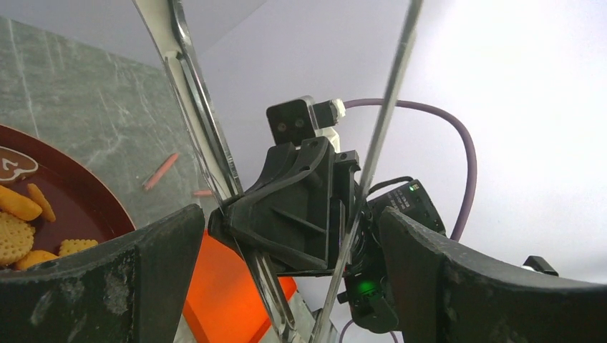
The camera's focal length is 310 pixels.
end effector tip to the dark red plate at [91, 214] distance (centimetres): 33.6
